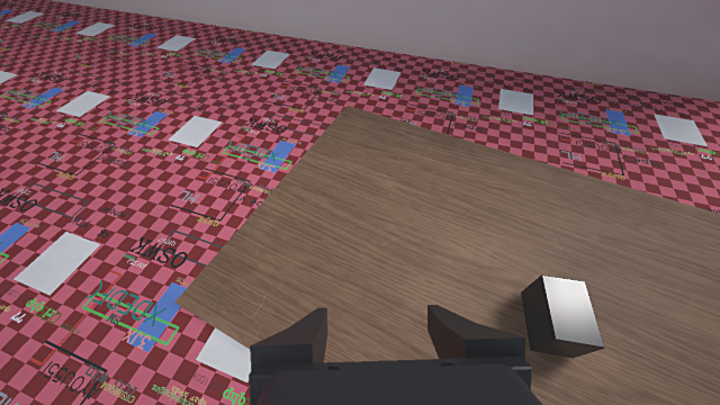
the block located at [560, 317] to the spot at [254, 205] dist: 13 inches
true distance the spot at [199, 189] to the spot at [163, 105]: 9 inches
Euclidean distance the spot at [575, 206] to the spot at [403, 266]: 9 inches
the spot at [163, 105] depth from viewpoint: 19 inches
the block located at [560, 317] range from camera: 9 inches
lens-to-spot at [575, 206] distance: 13 inches
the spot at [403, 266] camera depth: 12 inches
